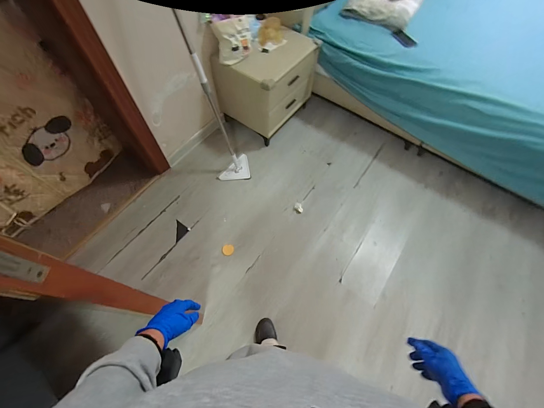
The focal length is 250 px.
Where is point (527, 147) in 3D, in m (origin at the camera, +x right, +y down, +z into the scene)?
(1.240, -0.273, 1.211)

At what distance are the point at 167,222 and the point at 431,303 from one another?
139.3cm

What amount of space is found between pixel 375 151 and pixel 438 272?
80.4 centimetres

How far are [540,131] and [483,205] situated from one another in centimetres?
43.8

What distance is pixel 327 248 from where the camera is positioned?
1305mm

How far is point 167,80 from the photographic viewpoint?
45.45 inches

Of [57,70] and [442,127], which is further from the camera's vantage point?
[442,127]

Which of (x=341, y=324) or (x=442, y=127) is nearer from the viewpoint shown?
(x=341, y=324)

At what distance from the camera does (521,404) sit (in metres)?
1.038

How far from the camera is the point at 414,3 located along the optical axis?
1.374m

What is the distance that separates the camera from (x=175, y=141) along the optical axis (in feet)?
4.725

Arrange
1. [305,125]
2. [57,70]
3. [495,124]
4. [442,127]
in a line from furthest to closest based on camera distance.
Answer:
[305,125] > [442,127] > [495,124] > [57,70]

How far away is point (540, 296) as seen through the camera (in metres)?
1.192

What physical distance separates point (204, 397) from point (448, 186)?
5.898 ft

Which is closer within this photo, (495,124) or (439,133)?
(495,124)

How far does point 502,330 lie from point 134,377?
1.513m

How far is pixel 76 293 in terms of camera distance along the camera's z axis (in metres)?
0.388

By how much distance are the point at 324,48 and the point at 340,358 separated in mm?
1585

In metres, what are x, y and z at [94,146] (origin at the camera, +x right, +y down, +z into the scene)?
(-0.956, -0.310, 1.346)

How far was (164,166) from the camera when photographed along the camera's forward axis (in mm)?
1465

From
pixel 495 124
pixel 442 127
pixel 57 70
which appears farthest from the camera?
pixel 442 127

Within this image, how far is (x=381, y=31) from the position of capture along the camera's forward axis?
1380 mm

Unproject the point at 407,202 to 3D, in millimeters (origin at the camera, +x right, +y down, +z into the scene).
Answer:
(761, -8, 1400)
